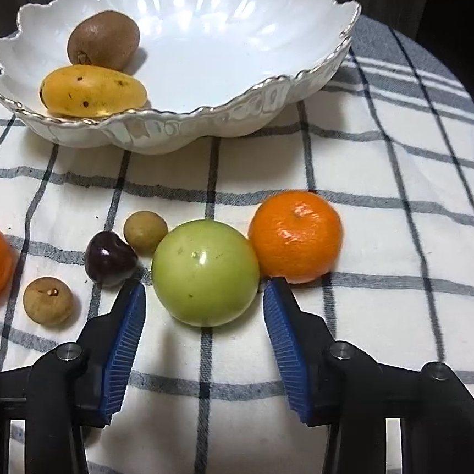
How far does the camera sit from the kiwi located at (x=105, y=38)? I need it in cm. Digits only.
23.4

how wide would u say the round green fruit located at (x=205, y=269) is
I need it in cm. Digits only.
4.5

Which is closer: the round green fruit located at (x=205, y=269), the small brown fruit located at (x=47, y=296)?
round green fruit

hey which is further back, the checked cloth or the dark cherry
dark cherry

